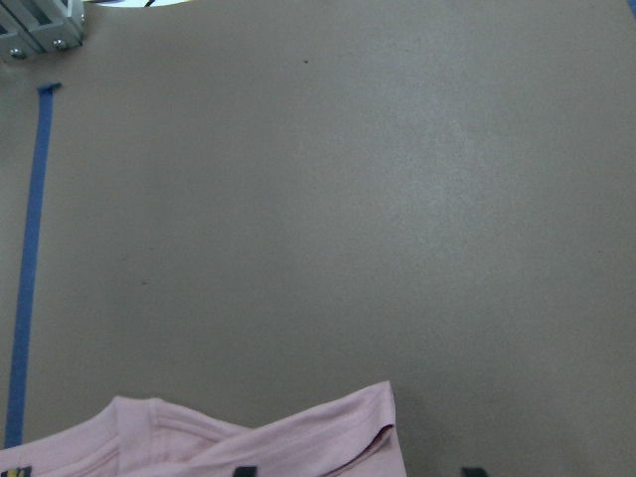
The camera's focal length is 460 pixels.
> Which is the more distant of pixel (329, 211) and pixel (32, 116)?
pixel (32, 116)
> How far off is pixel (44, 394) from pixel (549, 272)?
approx. 27.8cm
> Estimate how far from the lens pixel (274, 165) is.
approx. 28.4cm
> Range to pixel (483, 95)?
approx. 28.3cm
